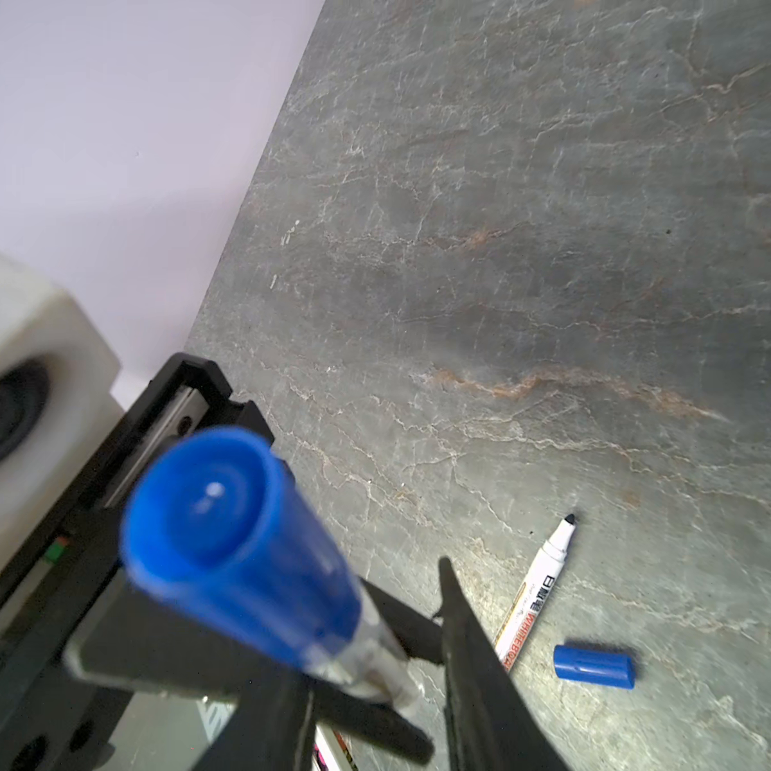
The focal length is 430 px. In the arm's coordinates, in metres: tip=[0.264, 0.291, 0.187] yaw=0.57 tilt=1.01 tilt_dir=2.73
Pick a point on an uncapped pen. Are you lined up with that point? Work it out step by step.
Uncapped pen: pixel (535, 593)
Spot straight below the gripper: (610, 561)
Error right in the picture ≈ -0.035 m
Error up in the picture ≈ -0.016 m
Picture right, in the arm's axes = (cos(yaw), sin(yaw)) = (cos(0.57), sin(0.57)) = (0.842, 0.540)
Picture up, in the arm's axes = (-sin(yaw), cos(yaw)) = (-0.540, 0.842)
Move = error right · picture right + error up · picture up = -0.035 · (0.842, 0.540) + (-0.016) · (-0.540, 0.842) = (-0.021, -0.032) m
Goal = tip + move = (0.264, 0.291) + (-0.021, -0.032) = (0.243, 0.259) m
Length of the move = √((-0.021)² + (-0.032)²) = 0.038 m
Lined up (within 0.02 m)? 0.038 ≥ 0.02, so no
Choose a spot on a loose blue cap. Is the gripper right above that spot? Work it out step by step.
Loose blue cap: pixel (593, 666)
Spot straight below the gripper: (610, 561)
Error right in the picture ≈ -0.010 m
Error up in the picture ≈ -0.043 m
Picture right, in the arm's axes = (cos(yaw), sin(yaw)) = (cos(0.57), sin(0.57)) = (0.842, 0.540)
Picture up, in the arm's axes = (-sin(yaw), cos(yaw)) = (-0.540, 0.842)
Move = error right · picture right + error up · picture up = -0.010 · (0.842, 0.540) + (-0.043) · (-0.540, 0.842) = (0.015, -0.042) m
Goal = tip + move = (0.264, 0.291) + (0.015, -0.042) = (0.279, 0.249) m
Length of the move = √(0.015² + (-0.042)²) = 0.045 m
Lined up (within 0.02 m)? 0.045 ≥ 0.02, so no
